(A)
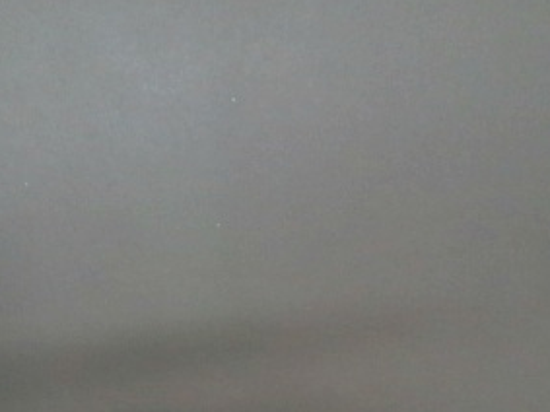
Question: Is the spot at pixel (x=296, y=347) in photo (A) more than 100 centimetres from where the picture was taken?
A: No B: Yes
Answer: A

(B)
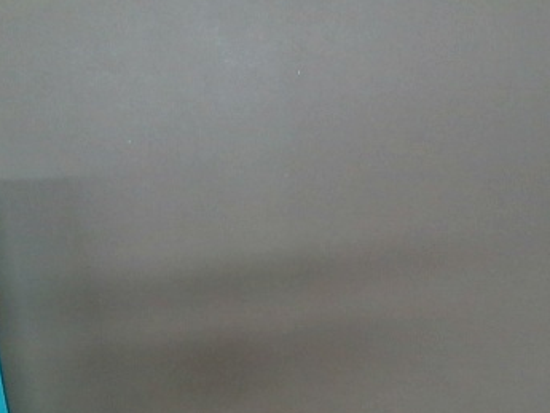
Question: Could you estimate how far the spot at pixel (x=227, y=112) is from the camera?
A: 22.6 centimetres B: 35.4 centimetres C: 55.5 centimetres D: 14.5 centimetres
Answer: C

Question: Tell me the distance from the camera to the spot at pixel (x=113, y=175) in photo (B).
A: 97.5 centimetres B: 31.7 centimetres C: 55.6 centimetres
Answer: C

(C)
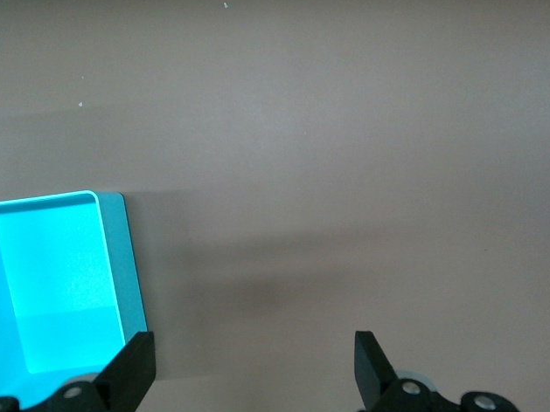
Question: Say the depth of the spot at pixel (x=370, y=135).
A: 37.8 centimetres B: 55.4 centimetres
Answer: B

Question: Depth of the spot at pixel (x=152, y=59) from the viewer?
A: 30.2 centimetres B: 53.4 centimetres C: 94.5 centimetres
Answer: B

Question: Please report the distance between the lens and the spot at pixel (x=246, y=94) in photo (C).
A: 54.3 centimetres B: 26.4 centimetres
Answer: A

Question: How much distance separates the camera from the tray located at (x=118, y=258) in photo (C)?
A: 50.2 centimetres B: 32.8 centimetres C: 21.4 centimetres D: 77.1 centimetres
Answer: A

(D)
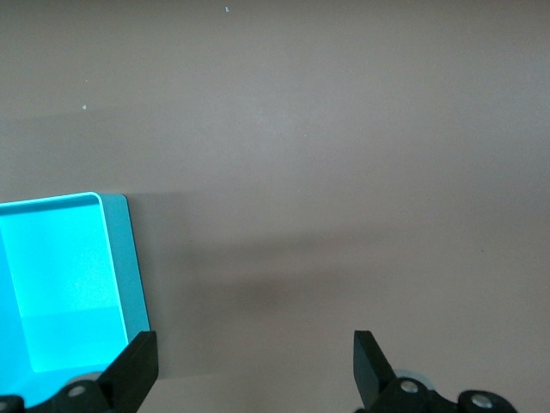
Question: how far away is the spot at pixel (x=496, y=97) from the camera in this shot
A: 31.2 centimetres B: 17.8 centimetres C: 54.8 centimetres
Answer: C

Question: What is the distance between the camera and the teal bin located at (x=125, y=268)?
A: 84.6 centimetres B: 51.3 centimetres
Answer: B

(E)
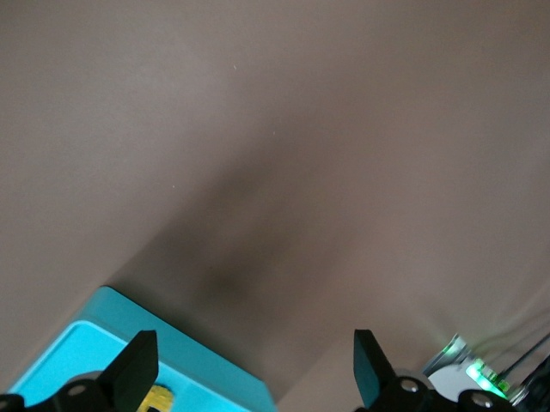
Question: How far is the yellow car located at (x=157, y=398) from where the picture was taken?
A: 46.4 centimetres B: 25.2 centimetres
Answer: A

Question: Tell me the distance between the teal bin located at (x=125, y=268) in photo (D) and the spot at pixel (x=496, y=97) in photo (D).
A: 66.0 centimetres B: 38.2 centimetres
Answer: A

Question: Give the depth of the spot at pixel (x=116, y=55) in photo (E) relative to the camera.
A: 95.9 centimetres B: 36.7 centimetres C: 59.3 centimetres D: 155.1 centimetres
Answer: B

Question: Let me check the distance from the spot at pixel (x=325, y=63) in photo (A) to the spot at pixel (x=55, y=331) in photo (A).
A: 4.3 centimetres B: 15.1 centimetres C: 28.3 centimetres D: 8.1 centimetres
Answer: C

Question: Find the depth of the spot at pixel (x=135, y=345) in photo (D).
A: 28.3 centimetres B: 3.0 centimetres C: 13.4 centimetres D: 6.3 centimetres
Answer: C

